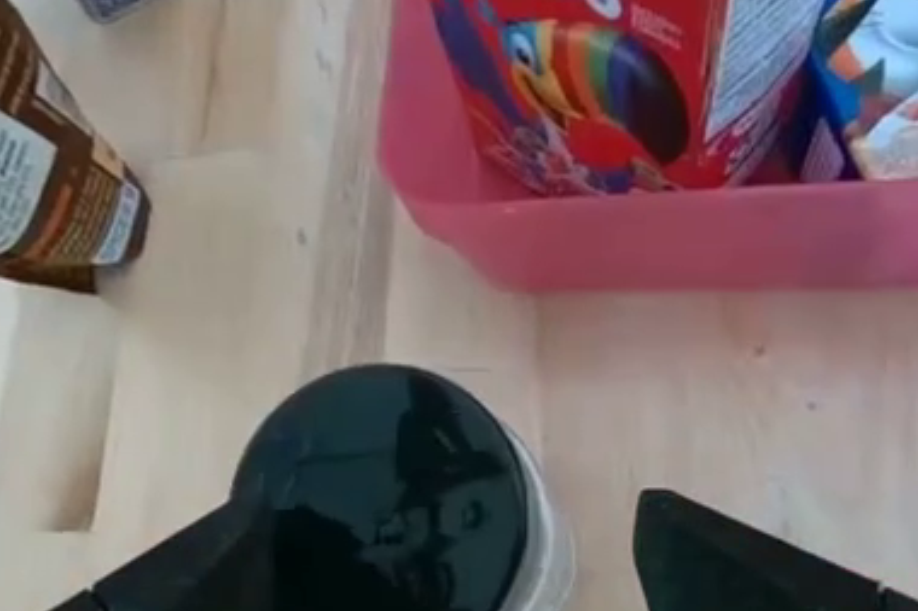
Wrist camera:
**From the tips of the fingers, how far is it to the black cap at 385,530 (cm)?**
1.0 cm

